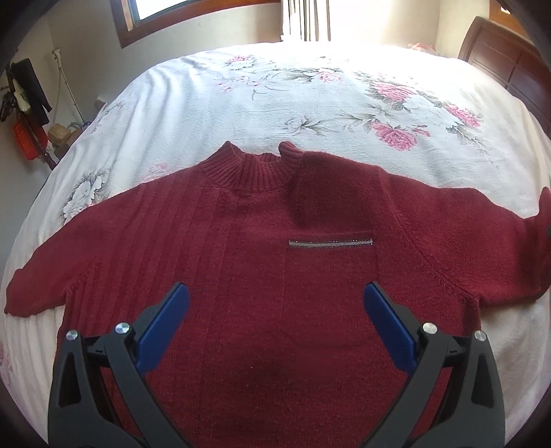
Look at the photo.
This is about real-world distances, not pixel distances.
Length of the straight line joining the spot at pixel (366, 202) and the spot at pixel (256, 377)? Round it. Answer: 0.20 m
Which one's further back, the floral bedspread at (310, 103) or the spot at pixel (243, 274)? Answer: The floral bedspread at (310, 103)
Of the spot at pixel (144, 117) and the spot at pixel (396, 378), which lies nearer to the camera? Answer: The spot at pixel (396, 378)
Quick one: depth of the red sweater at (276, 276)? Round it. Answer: 0.18 m
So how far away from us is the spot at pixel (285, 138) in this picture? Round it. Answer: 0.32 m
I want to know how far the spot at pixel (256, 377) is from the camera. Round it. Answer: 0.13 m
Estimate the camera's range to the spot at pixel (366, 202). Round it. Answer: 0.21 m
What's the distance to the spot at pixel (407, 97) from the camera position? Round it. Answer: 0.38 m
